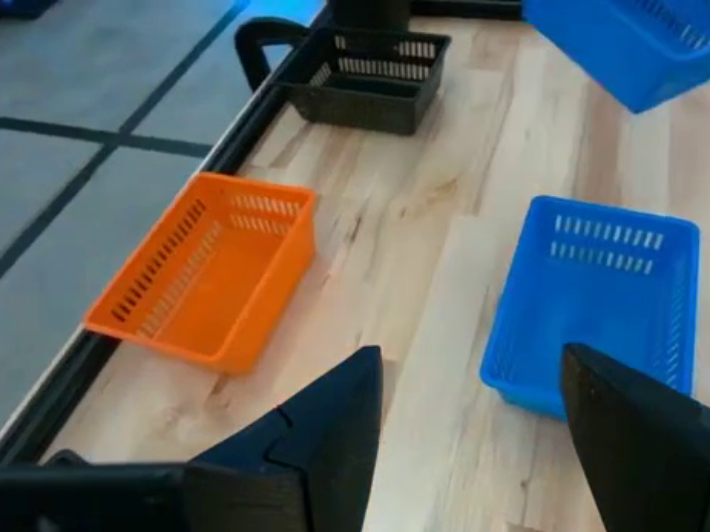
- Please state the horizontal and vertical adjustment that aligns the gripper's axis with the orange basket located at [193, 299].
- Left: 19.8 centimeters, down: 9.5 centimeters
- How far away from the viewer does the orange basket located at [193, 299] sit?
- 40.1 centimeters
